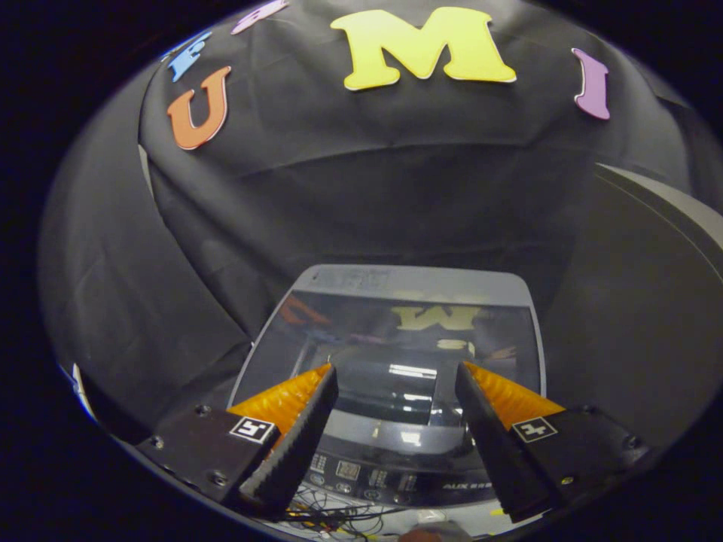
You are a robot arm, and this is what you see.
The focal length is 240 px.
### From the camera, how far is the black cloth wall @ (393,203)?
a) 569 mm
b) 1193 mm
a

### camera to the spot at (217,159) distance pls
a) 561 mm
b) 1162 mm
a

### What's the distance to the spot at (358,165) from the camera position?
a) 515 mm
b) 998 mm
a

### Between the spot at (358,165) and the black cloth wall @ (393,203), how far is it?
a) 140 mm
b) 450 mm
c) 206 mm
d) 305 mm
a

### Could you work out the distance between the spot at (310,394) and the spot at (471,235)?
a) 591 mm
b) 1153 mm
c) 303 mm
a

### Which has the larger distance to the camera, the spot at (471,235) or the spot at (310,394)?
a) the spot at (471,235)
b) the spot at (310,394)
a

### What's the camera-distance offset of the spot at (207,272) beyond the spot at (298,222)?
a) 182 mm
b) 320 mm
a

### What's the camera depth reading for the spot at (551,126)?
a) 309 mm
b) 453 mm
a

